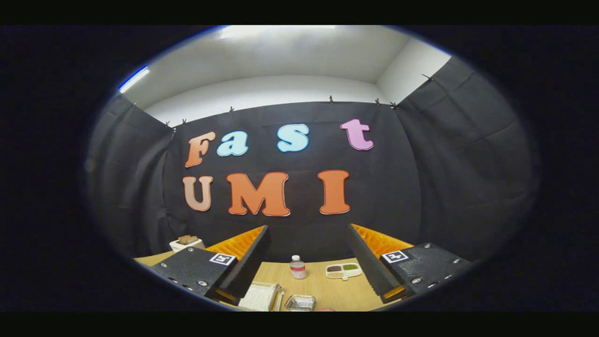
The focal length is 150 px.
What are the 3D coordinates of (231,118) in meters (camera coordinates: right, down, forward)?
(-0.492, -0.443, 0.902)

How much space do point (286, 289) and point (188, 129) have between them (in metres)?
1.35

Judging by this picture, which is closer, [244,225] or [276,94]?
[244,225]

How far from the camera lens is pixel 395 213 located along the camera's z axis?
741mm

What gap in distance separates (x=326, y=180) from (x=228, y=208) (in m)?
0.58

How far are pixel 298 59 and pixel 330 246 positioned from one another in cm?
176.8

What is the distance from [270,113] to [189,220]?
98.6cm

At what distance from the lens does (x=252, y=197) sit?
30.64 inches

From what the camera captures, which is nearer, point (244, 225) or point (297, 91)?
point (244, 225)

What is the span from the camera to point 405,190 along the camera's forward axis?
766 mm

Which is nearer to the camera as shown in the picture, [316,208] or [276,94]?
[316,208]

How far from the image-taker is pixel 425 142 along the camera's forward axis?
0.71 m

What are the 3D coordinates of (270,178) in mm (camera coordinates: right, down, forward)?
(-176, 21, 791)

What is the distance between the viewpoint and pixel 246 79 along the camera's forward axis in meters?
1.18

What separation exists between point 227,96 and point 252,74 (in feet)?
1.35

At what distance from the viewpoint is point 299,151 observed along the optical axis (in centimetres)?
82.1

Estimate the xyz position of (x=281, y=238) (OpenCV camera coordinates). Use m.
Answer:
(-0.119, 0.381, 0.730)

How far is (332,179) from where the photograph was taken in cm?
78.3

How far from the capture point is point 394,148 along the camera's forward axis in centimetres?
81.2

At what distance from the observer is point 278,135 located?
84.5 centimetres

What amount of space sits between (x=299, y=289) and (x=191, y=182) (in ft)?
3.12
